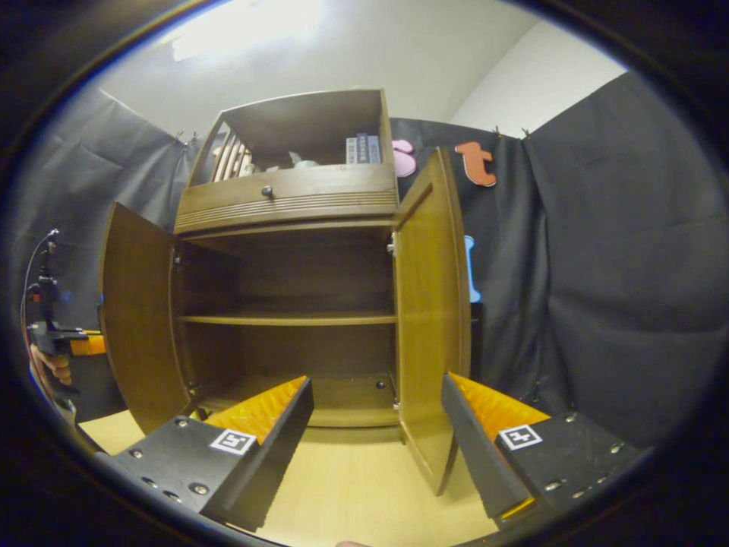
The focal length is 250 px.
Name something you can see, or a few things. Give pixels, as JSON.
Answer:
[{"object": "brown wooden shoe cabinet", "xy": [290, 304]}]

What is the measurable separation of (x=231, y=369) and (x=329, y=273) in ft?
1.615

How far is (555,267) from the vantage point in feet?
2.484

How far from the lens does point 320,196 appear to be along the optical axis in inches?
17.72

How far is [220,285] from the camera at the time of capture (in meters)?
0.655

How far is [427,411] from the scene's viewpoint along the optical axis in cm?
28.5

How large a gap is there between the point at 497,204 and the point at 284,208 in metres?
0.839

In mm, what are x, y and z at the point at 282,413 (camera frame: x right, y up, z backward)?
(-41, -77, -96)

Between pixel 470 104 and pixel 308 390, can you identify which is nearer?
pixel 308 390

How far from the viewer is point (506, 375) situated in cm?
76.4

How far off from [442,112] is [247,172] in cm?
217.9

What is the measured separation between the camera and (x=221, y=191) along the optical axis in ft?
1.497

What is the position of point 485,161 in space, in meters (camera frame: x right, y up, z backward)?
(0.540, 0.582, -0.898)

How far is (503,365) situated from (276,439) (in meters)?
0.956

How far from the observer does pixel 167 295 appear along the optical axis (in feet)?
1.350

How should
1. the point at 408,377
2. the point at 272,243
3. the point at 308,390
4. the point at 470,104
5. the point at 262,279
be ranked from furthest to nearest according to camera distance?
the point at 470,104 → the point at 262,279 → the point at 272,243 → the point at 408,377 → the point at 308,390

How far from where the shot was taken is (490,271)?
831mm

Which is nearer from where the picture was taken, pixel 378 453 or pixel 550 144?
pixel 378 453
